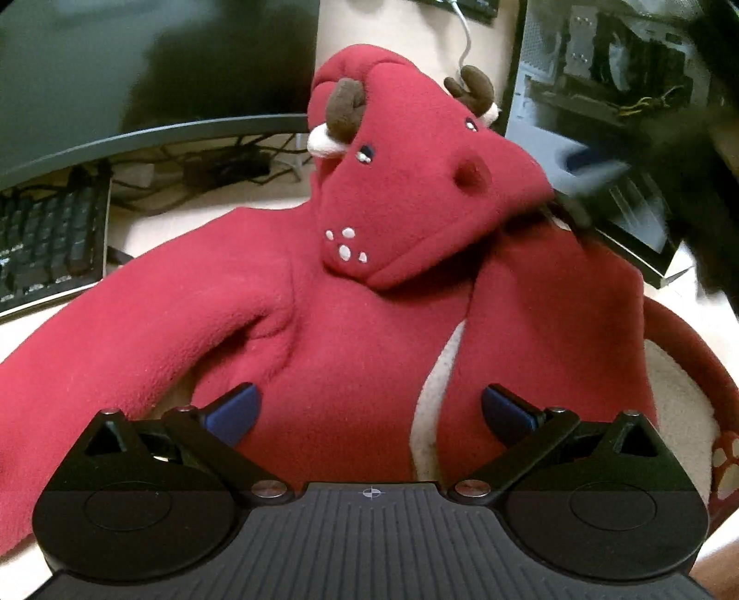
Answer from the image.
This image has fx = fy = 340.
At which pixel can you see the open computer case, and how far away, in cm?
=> (600, 92), 29 centimeters
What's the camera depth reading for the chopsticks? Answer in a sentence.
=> I can't see the chopsticks here.
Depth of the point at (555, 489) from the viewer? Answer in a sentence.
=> That's 6 centimeters.
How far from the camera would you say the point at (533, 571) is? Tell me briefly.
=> Roughly 4 centimeters from the viewpoint.
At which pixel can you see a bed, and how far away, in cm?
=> The camera can't see the bed from here.
